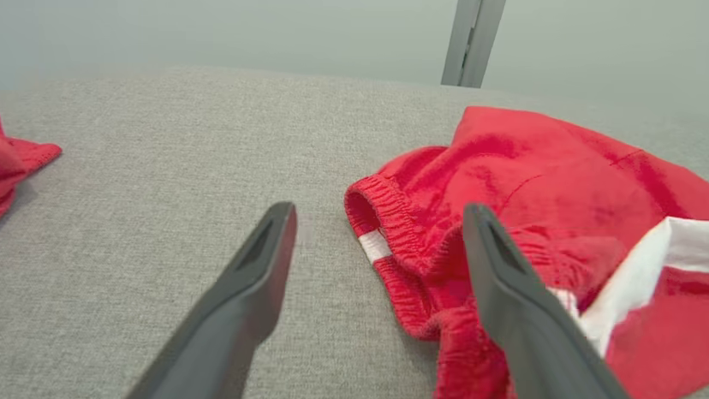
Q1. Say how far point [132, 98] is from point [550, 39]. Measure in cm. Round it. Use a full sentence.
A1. From point [132, 98] to point [550, 39] it is 65 centimeters.

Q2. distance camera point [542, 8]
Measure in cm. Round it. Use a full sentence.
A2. The distance between the lens and point [542, 8] is 66 centimeters.

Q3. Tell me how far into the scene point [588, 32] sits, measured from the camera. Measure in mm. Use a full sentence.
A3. The camera sees point [588, 32] at a depth of 682 millimeters.

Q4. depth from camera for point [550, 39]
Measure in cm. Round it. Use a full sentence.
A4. The distance between the lens and point [550, 39] is 69 centimeters.

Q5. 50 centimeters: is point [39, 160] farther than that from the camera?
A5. nope

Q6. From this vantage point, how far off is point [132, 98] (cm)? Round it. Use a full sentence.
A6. Point [132, 98] lies at roughly 35 centimeters from the camera.

